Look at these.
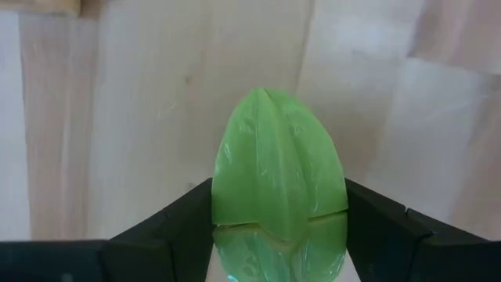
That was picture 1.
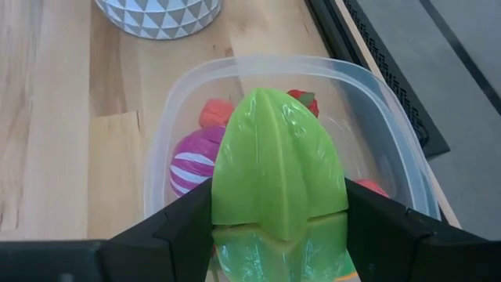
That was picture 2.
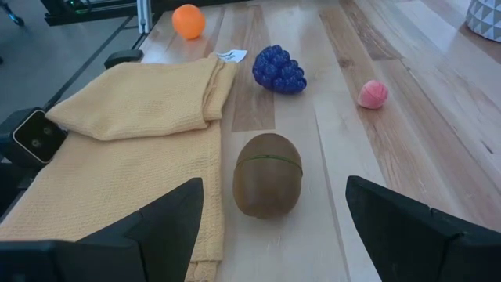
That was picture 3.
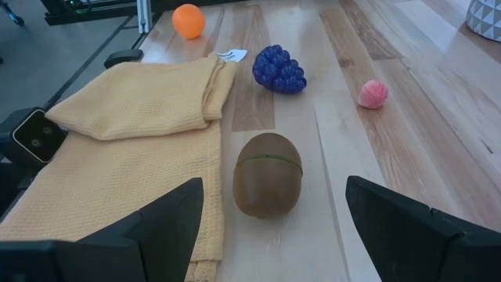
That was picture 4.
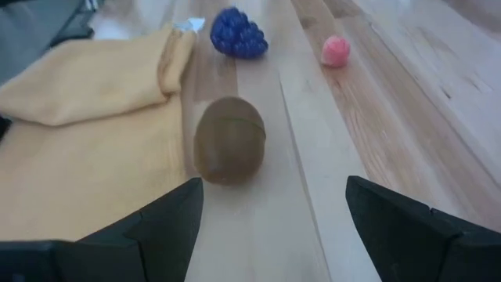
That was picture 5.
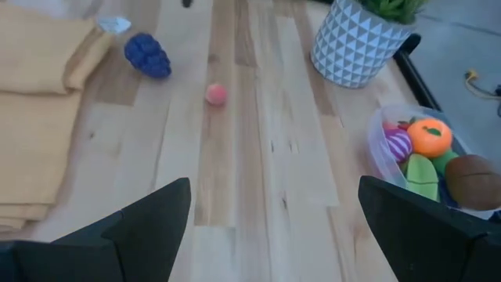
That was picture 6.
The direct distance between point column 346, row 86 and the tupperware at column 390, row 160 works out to 18.8 centimetres.
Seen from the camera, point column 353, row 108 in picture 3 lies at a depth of 27.2 centimetres.
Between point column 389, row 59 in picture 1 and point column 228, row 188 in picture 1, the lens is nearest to point column 228, row 188 in picture 1.
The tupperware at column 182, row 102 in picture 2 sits 17.1 centimetres from the camera.
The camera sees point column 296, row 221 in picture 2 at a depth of 8.4 centimetres.
